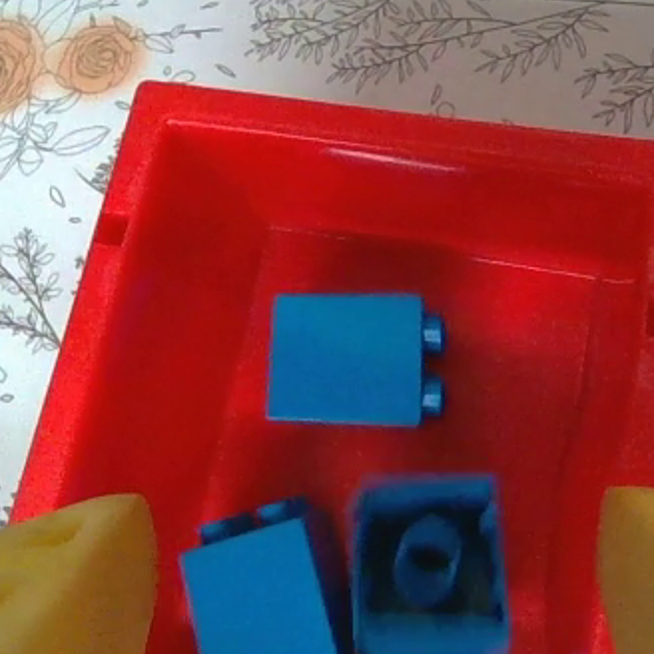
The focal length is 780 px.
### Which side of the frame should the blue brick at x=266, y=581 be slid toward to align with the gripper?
Right

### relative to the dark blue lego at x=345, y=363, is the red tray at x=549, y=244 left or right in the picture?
Right

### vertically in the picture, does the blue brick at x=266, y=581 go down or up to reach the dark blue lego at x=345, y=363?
Up

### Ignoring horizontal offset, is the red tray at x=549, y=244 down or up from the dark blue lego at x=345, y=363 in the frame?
Up

